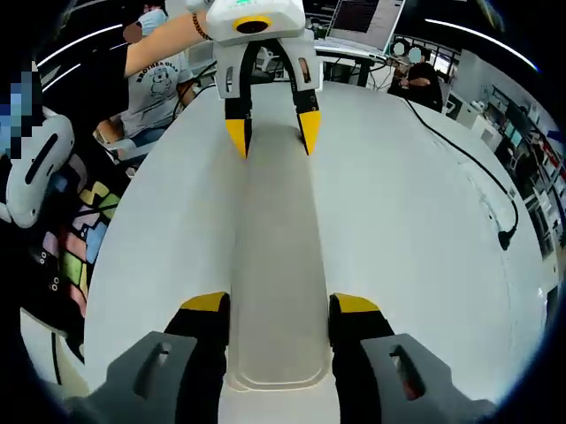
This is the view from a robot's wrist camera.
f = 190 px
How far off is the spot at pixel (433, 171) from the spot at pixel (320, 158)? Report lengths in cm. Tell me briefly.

Approximately 19.4 cm.

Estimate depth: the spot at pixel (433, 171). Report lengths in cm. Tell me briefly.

The camera is 21.7 cm from the spot at pixel (433, 171).

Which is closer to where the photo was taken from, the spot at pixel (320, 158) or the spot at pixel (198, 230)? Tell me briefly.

Should be the spot at pixel (198, 230).

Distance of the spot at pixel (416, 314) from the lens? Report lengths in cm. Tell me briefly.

11.0 cm.

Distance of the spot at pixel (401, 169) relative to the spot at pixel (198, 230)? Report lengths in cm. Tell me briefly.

I'd say 25.6 cm.

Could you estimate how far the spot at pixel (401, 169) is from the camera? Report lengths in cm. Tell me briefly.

The depth is 21.2 cm.

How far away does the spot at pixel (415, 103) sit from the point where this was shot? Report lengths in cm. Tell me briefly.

I'd say 43.5 cm.

